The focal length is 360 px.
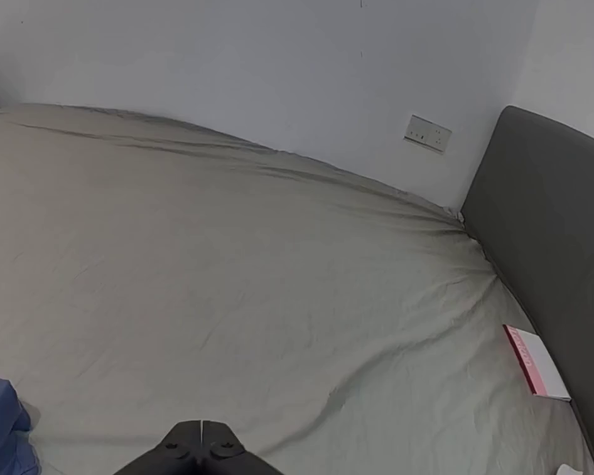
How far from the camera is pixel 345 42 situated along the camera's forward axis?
3.888ft

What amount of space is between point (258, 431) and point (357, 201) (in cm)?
86.2

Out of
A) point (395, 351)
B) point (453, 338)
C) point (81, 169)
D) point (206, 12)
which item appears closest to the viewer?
point (395, 351)

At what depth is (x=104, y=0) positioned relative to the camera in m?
1.065

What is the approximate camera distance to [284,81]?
125.7 centimetres

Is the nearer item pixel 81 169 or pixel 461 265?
pixel 81 169

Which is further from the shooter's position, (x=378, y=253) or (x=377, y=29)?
(x=377, y=29)

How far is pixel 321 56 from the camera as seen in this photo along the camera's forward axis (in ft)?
3.971

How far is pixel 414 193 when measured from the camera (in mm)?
1442

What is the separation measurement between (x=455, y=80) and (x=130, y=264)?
4.255 ft

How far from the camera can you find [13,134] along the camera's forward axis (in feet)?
2.888

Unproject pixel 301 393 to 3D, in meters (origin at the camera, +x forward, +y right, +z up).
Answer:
(0.441, 0.013, -0.203)

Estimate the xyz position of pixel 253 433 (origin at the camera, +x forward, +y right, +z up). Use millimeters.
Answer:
(368, -41, -226)

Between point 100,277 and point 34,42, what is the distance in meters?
1.375

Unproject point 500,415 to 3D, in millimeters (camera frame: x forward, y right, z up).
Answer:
(526, 380, -292)

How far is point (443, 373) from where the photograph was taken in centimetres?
57.0

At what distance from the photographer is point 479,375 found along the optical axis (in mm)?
597

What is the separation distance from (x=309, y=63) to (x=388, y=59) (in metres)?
0.291

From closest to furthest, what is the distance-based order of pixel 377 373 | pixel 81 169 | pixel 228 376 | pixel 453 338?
pixel 228 376 < pixel 377 373 < pixel 453 338 < pixel 81 169

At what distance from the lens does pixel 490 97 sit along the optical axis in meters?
1.242

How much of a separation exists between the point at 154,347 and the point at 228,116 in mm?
1090

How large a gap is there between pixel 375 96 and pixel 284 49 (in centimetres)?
37.0

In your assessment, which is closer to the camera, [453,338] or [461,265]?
[453,338]
